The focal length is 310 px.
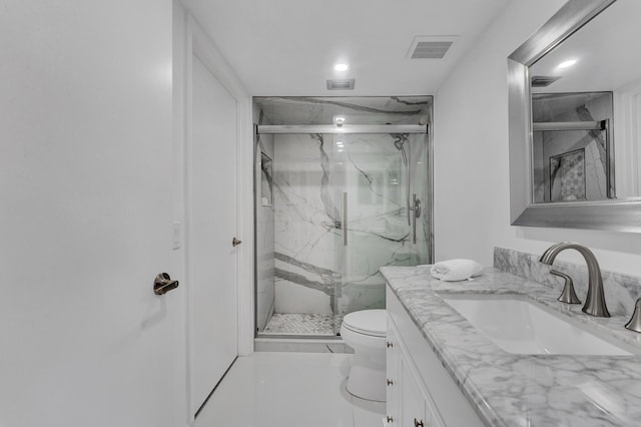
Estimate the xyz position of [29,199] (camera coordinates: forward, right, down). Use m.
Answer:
(0.57, -0.53, -0.02)

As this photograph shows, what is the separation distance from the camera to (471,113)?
1935 mm

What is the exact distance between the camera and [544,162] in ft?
4.09

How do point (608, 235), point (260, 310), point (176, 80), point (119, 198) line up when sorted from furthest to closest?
point (260, 310), point (176, 80), point (608, 235), point (119, 198)

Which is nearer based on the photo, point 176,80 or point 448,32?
point 176,80

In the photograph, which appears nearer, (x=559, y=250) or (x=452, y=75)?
(x=559, y=250)

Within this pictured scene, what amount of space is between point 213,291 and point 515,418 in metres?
1.91

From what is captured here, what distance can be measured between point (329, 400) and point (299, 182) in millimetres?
2127

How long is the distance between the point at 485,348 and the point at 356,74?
207 centimetres

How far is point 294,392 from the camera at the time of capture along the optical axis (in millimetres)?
2039

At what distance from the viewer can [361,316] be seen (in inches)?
89.4

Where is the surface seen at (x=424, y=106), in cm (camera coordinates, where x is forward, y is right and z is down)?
(282, 94, -96)

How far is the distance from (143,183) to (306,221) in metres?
2.58

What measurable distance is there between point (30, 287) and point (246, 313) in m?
2.11

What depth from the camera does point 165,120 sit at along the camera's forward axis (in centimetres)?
103

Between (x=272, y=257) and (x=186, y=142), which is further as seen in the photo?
(x=272, y=257)

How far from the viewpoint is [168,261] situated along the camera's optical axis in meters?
1.07

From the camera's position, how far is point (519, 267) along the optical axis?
139 cm

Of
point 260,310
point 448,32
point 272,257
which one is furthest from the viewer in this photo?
point 272,257

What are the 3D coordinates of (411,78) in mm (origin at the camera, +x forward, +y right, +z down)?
(2334, 678, -1007)

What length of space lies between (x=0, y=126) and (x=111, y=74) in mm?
317

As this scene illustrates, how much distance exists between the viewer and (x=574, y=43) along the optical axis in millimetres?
1086

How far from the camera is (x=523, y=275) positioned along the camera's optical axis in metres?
1.36
